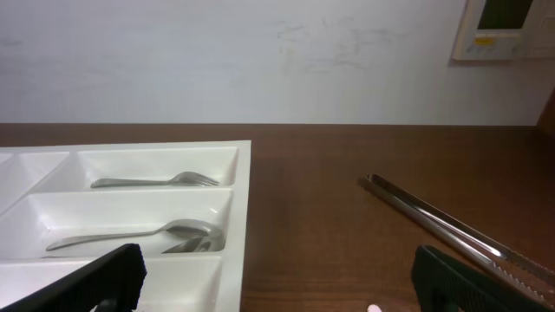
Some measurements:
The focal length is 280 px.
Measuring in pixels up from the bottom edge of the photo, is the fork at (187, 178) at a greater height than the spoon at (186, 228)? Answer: Yes.
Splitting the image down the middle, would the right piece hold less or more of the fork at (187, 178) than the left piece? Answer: Less.
